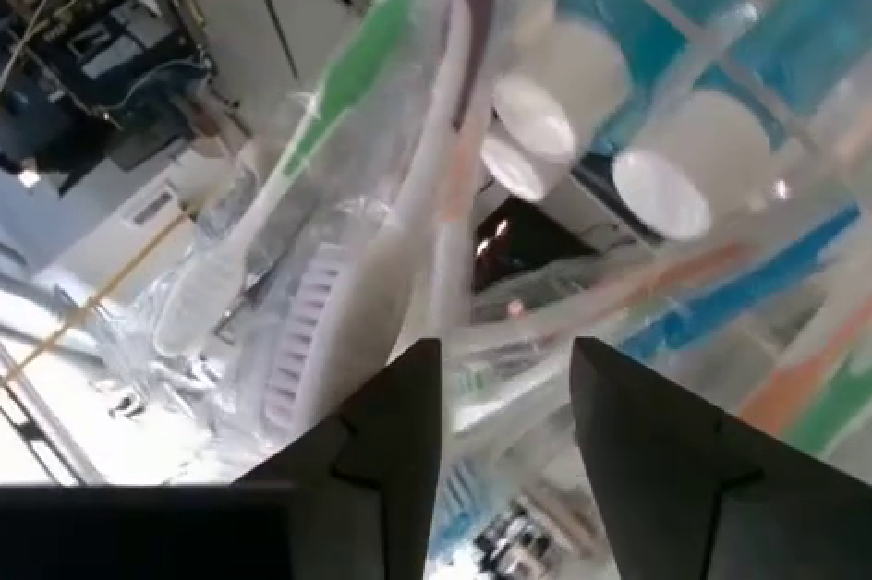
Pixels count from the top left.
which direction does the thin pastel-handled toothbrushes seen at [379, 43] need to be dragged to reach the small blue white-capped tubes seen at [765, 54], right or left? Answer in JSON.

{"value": "right"}

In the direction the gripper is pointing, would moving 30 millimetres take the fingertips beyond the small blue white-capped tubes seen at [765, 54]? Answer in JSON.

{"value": true}

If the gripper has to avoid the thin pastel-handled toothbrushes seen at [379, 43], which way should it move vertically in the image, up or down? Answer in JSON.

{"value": "down"}

